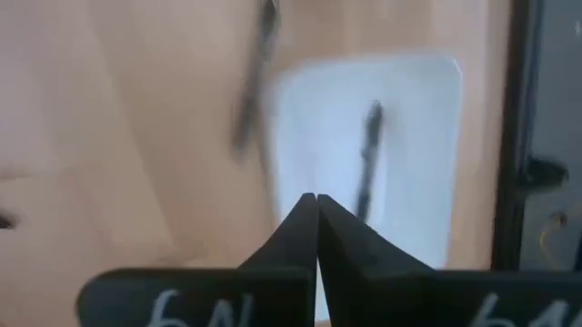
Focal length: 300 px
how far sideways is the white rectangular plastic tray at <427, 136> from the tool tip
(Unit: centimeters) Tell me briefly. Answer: Measured left/right from the fingertips, the white rectangular plastic tray at <427, 136> sits 13.6 centimeters right.
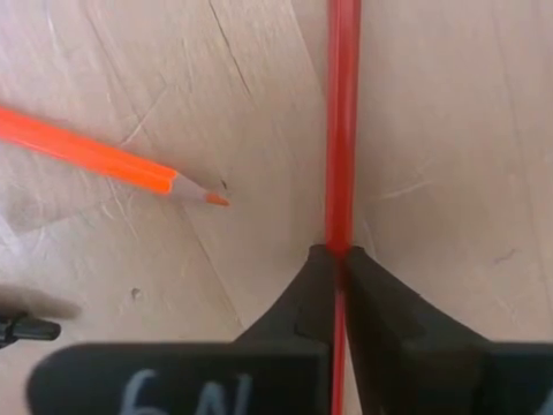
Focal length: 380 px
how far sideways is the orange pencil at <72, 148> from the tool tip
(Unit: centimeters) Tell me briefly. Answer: Measured left/right from the fingertips, the orange pencil at <72, 148> sits 6.9 centimeters left.
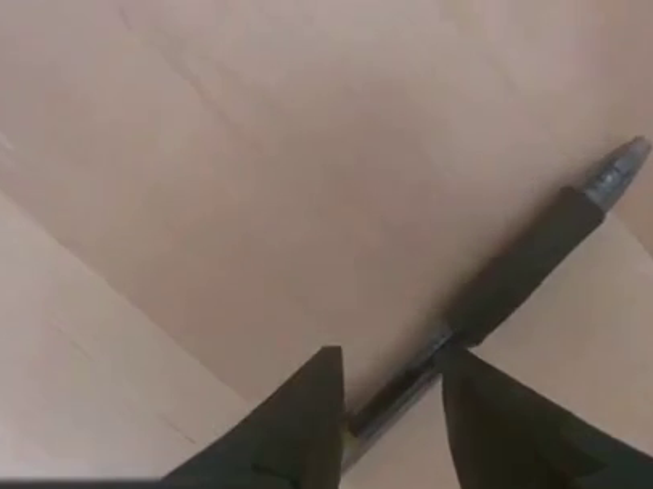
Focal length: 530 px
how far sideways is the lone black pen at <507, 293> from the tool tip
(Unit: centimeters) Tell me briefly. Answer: Measured left/right from the fingertips, the lone black pen at <507, 293> sits 2.4 centimeters right.
